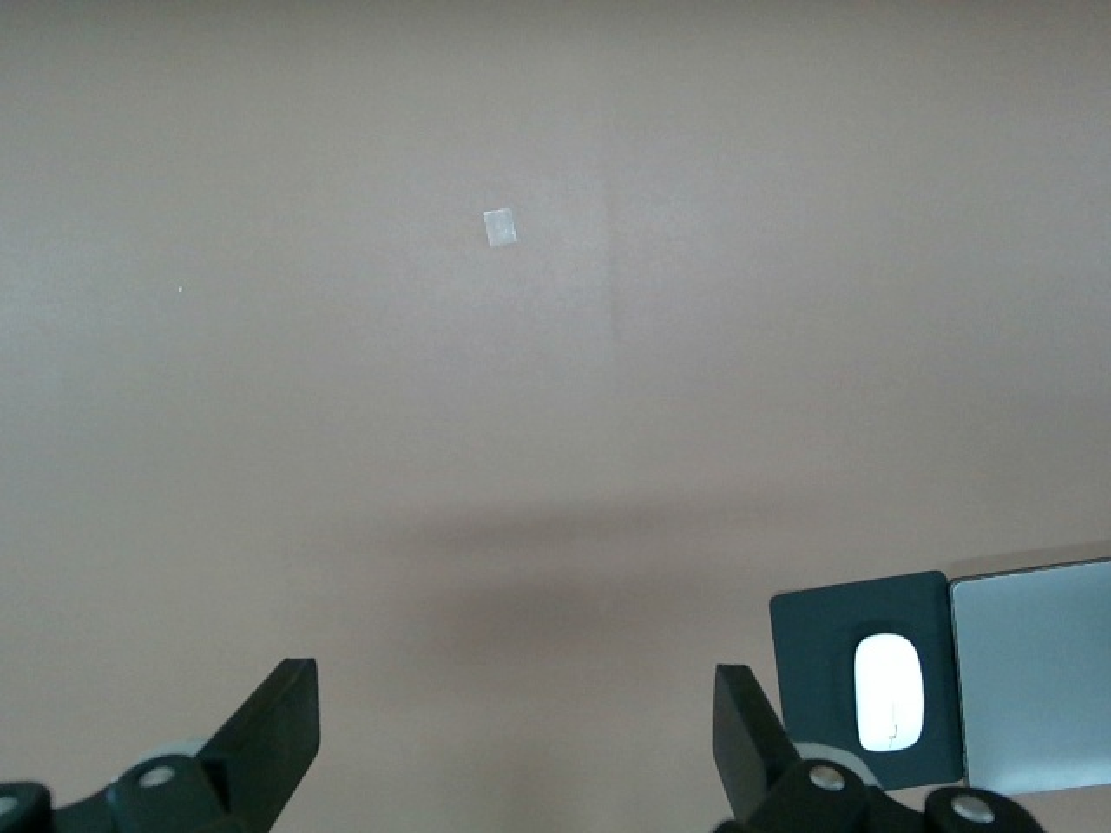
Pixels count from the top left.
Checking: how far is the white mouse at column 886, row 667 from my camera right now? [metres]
Roughly 0.604 metres
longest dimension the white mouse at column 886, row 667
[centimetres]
Roughly 11.0 centimetres
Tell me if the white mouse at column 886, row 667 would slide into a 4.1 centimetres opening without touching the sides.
No
